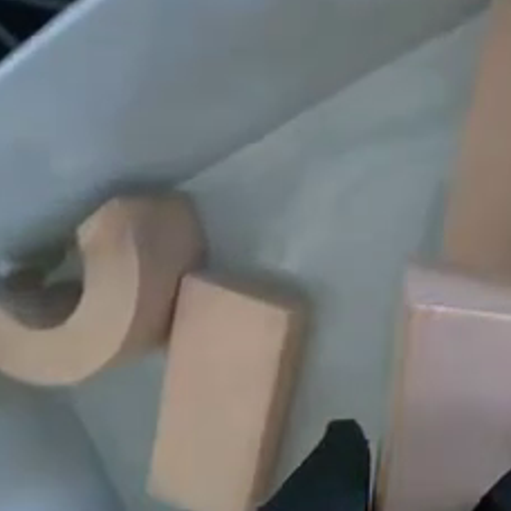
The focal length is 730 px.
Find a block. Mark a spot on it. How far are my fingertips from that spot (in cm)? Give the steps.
Where the fingertips would meet: at (410, 468), depth ~ 11.0 cm
Block: at (234, 352), depth ~ 16.8 cm
Forward = object depth - fingertip depth = 16.8 - 11.0 = 5.8 cm
Right of the fingertips ~ -3.5 cm
Down from the fingertips ~ -1.6 cm
Total distance = sqrt(forward**2 + right**2 + down**2) = sqrt(5.8**2 + (-3.5)**2 + (-1.6)**2) = 7.0 cm
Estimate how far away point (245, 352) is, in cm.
16.7
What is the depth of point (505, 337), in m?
0.077
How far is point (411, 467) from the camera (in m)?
0.080
